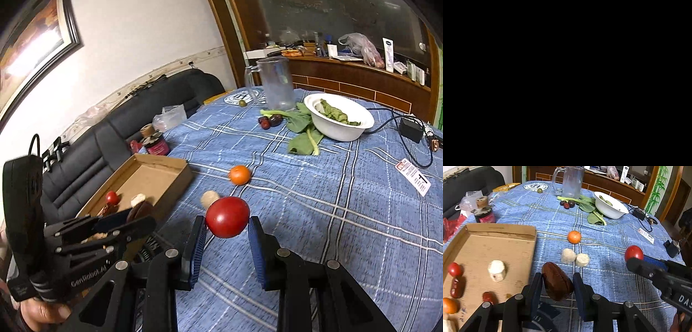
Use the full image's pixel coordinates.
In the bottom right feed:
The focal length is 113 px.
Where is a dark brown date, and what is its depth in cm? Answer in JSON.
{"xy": [557, 282], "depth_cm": 10.5}
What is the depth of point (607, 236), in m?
0.30
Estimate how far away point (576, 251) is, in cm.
25.1
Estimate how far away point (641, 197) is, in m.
0.69
